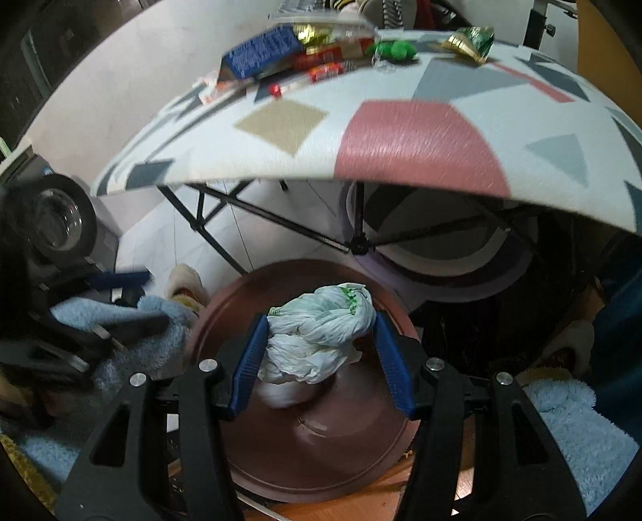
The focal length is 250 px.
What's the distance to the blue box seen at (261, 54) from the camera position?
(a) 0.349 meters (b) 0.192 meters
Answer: (b) 0.192 meters
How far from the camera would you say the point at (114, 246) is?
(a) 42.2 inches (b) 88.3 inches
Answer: (a) 42.2 inches
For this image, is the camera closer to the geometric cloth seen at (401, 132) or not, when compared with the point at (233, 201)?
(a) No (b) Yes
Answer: (b) Yes
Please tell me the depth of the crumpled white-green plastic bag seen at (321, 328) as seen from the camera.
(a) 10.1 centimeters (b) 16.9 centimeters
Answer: (a) 10.1 centimeters
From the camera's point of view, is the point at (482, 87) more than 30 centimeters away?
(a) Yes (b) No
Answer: (b) No
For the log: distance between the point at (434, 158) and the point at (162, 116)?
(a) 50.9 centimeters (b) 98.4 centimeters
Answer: (a) 50.9 centimeters
